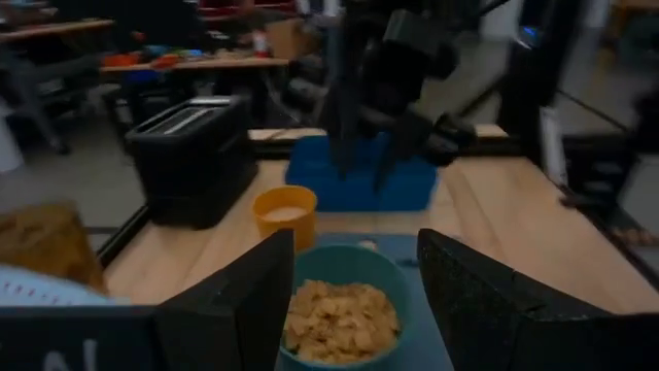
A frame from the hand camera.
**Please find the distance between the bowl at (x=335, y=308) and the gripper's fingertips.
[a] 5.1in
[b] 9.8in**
b

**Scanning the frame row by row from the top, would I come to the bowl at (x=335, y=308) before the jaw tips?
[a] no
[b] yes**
a

